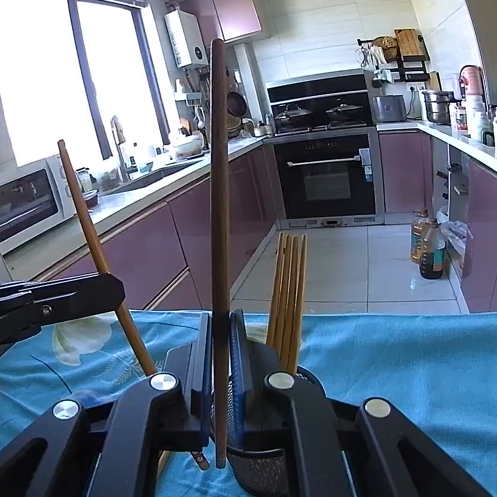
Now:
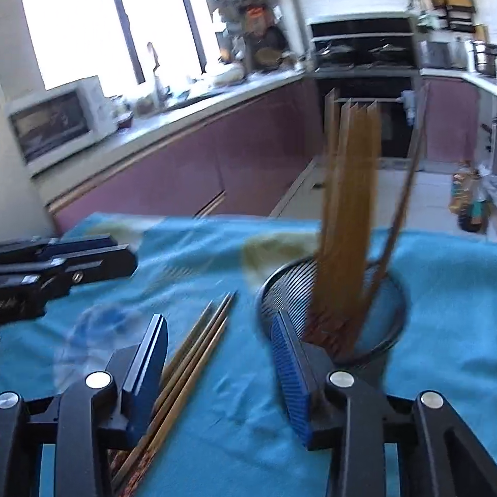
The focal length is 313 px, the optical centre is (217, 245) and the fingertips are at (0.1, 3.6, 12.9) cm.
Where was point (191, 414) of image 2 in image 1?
[163, 487]
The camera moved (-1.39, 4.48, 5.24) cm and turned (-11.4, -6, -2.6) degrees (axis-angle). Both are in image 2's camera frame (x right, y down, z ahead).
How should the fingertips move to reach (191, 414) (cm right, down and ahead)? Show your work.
Same point in image 1: (163, 487)
Lens distortion: too large to triangulate
Depth: about 23.4 cm
Right of the camera: about -2.2 cm
Down from the camera: about 14.1 cm
From the fingertips = (right, down, depth) - fingertips = (-2.2, 14.1, 23.4) - (0.1, 3.6, 12.9) = (-2.3, 10.5, 10.5) cm
Would the fingertips close on that exact spot? no
